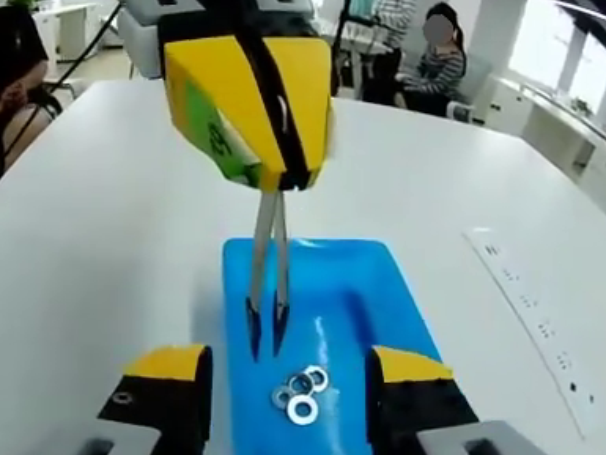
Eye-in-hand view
Q1. closer one? pixel (345, 51) / pixel (197, 186)
A1. Going with pixel (197, 186).

Q2. Say which is nearer to the lens: pixel (284, 353) or pixel (337, 309).
A2. The closer one is pixel (284, 353).

Q3. How far back from the lens is pixel (521, 159) (millimetres)? A rough figure will do.
A3. 690 millimetres or so.

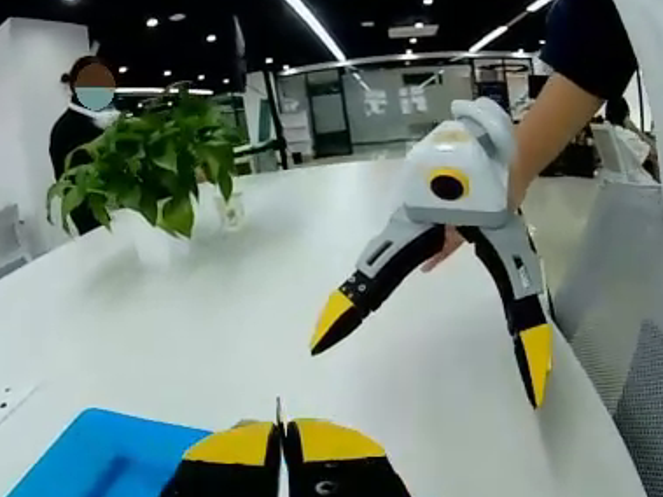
Q4. closer one? the container at (91, 490) / the potted plant at (151, 160)
A4. Going with the container.

Q5. Say which is nearer to the lens: pixel (513, 67) or pixel (88, 448).
A5. The closer one is pixel (88, 448).

Q6. How far back from the lens is pixel (100, 303) (millimetres)? A rough figure will do.
A6. 512 millimetres or so.

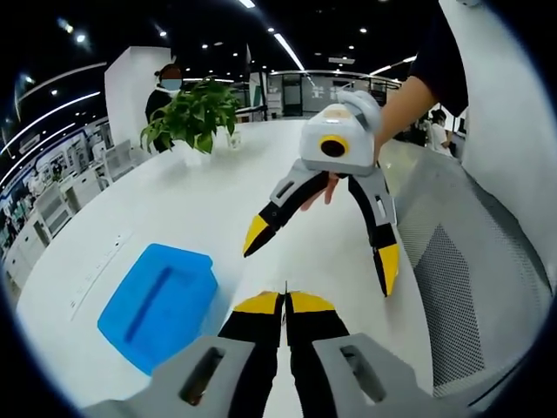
Q7. closer one? the potted plant at (196, 113) / pixel (319, 85)
A7. Going with the potted plant at (196, 113).

Q8. Say which is nearer to the lens: pixel (308, 89) or pixel (406, 273).
A8. The closer one is pixel (406, 273).

Q9. How far back from the lens is pixel (271, 106) (millimetres)? A rough figure will do.
A9. 5345 millimetres or so.

